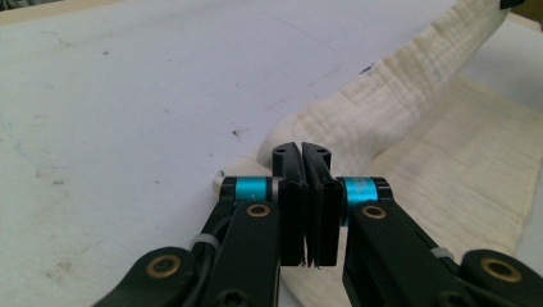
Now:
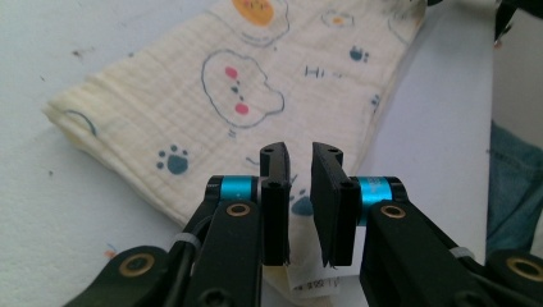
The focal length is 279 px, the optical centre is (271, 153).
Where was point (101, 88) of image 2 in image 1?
hidden
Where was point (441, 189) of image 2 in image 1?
out of view
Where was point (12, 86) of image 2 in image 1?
[190, 159]
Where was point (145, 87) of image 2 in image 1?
hidden
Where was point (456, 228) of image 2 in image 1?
out of view
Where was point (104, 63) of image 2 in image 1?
[256, 145]
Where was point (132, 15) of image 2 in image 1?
[277, 99]
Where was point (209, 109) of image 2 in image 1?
hidden
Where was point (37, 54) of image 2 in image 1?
[207, 130]
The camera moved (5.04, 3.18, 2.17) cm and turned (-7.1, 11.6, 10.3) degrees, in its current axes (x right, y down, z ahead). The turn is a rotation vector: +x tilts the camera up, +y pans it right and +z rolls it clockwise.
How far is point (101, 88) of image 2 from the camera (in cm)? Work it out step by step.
In image 1: hidden, so can't triangulate
Estimated depth ≈ 13.3 cm
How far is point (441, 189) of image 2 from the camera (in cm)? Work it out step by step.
In image 1: out of view, so can't triangulate
Estimated depth ≈ 16.1 cm
